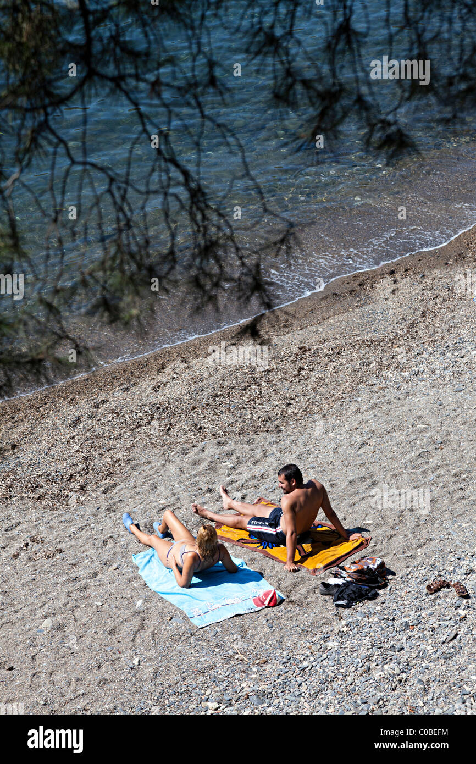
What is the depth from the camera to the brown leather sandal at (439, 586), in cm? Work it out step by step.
Edges: (426, 591), (448, 582)
Real size across the view: about 16.2 cm
Size in pixels = sqrt((448 - 426)^2 + (591 - 582)^2) = 24 px
Focal length: about 1360 px
Distance from the camera = focal length * real size / size in pixels = 1360 * 16.2 / 24 = 918.0 cm
